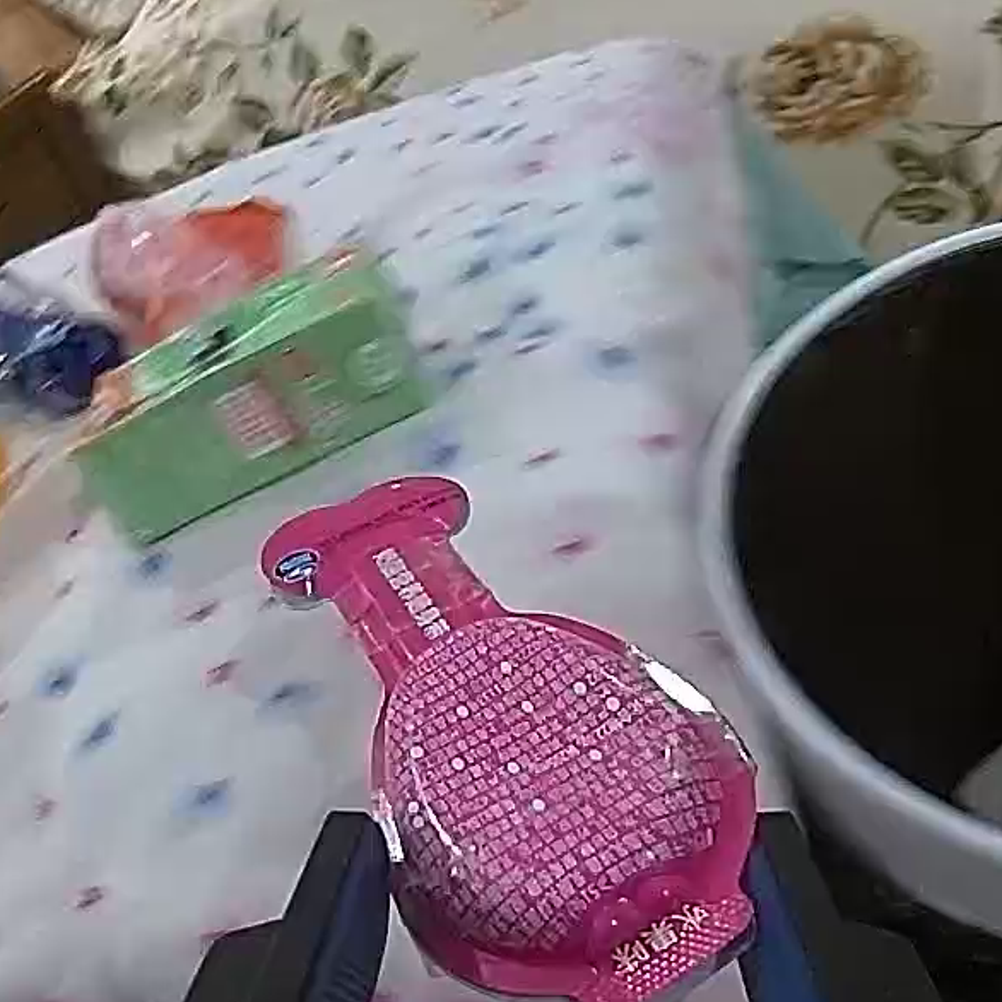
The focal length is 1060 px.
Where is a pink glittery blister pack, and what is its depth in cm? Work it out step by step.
Position in the image: (561, 795)
Edge pixels: (376, 802), (679, 680)
Span in pixels = sqrt((679 - 376)^2 + (802 - 680)^2) = 327 px
True span: about 4.0 cm
Distance = focal length * true span / span in pixels = 1060 * 4.0 / 327 = 13.0 cm
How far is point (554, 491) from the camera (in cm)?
21.4
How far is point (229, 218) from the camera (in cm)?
29.6
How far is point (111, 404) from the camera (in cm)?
25.6
